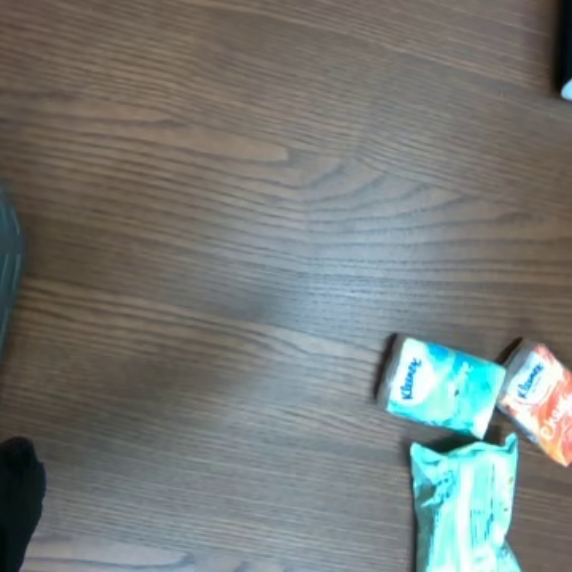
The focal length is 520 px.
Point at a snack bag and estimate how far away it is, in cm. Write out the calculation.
Pixel: (463, 479)
Endpoints: (416, 504), (513, 502)
Size in pixels = sqrt((513 - 416)**2 + (504 - 502)**2) = 97 px
Actual size ~ 6.8 cm
Depth = focal length * actual size / size in pixels = 520 * 6.8 / 97 = 36.5 cm
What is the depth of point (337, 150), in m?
0.36
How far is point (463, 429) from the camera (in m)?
0.35
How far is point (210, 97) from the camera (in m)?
0.35
